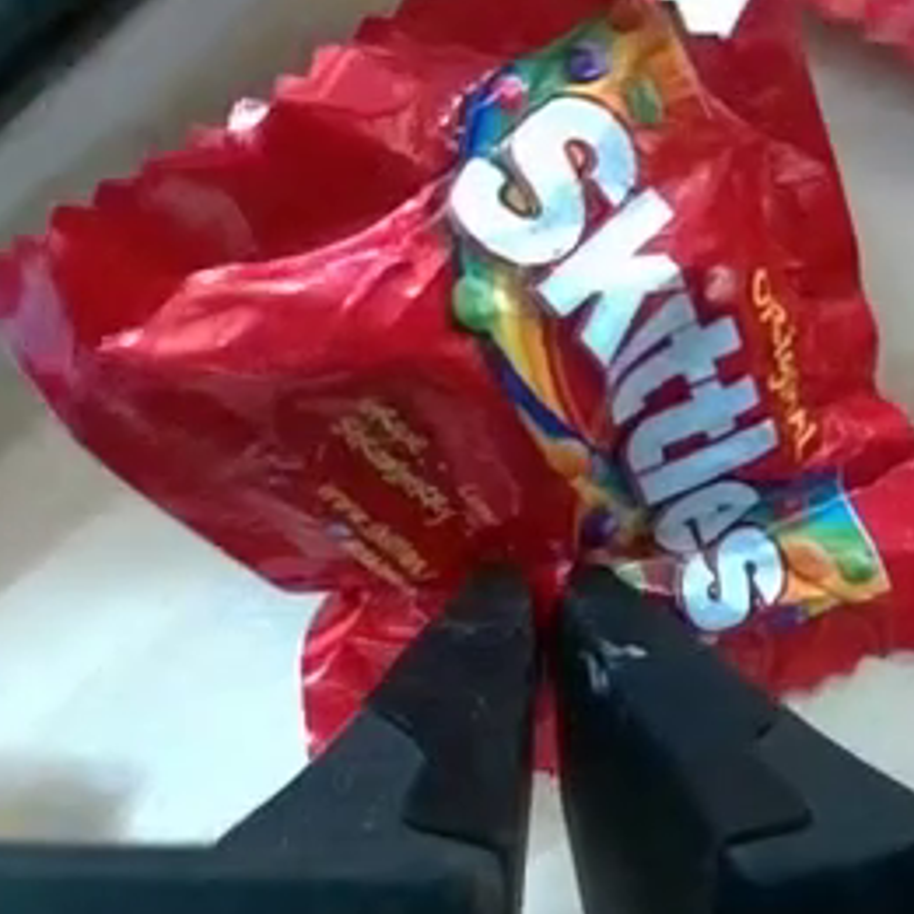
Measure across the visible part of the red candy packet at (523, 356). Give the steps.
Physical size: about 6.5 cm
Edge pixels: (135, 487), (855, 244)
Size in pixels = sqrt((855 - 135)^2 + (487 - 244)^2) = 760 px
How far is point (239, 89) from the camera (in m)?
0.110
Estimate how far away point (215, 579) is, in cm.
12.1
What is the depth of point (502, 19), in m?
0.087
